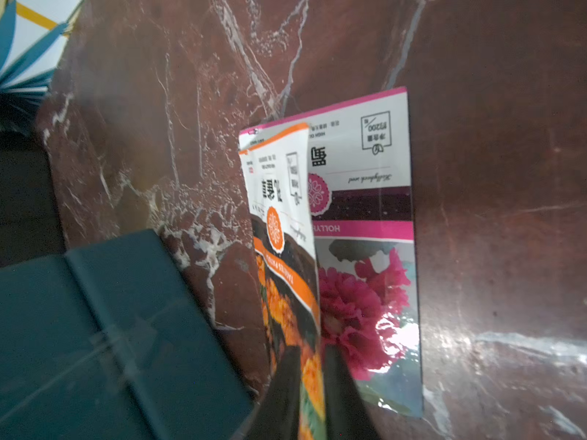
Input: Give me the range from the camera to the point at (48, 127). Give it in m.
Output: It's roughly 0.437 m from the lens.
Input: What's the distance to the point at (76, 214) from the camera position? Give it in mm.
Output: It's about 454 mm away.
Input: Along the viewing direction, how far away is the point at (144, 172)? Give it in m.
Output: 0.277 m from the camera.
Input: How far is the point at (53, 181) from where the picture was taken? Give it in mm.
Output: 493 mm.
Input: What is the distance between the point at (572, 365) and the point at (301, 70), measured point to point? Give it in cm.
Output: Straight line: 18.2 cm.
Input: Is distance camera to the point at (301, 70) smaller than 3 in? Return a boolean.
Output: False
